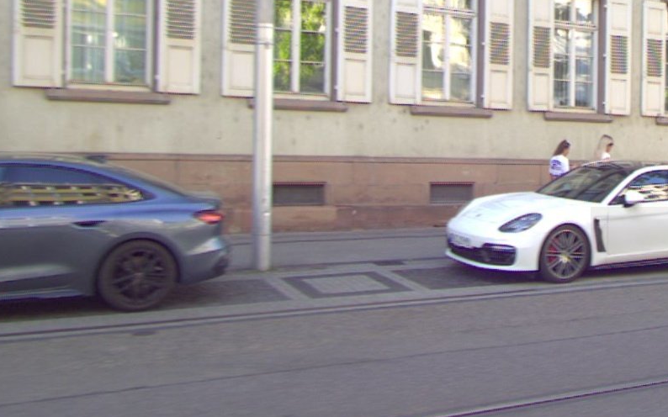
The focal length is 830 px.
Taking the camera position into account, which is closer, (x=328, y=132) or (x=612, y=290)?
(x=612, y=290)

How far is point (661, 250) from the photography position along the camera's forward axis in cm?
1039

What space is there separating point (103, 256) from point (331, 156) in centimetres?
638

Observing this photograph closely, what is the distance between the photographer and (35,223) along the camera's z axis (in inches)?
323

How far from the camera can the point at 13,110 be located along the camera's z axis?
12.8 metres

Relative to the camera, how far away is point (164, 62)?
44.0ft

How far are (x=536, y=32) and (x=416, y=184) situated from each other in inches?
150

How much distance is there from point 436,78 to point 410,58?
0.90 meters

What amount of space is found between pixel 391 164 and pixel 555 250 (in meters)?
5.20

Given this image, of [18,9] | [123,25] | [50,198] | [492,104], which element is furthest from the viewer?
[492,104]

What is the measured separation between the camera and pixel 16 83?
1279cm

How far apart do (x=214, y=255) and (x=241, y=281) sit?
0.75 meters

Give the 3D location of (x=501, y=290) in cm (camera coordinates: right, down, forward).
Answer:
(182, 87, 893)

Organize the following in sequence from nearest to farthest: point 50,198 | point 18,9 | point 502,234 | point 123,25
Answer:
point 50,198, point 502,234, point 18,9, point 123,25

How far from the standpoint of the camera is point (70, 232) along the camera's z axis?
8321mm

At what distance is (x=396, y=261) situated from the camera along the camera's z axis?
10915 millimetres

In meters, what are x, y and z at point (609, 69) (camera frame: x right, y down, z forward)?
(5.61, -2.72, 16.19)

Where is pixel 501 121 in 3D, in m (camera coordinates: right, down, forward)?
(3.20, -1.59, 15.53)

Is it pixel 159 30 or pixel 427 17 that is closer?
pixel 159 30

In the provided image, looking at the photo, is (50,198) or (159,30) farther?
(159,30)

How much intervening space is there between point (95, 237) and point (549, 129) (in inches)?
395

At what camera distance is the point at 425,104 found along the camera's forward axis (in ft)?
48.7

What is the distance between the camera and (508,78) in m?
15.5
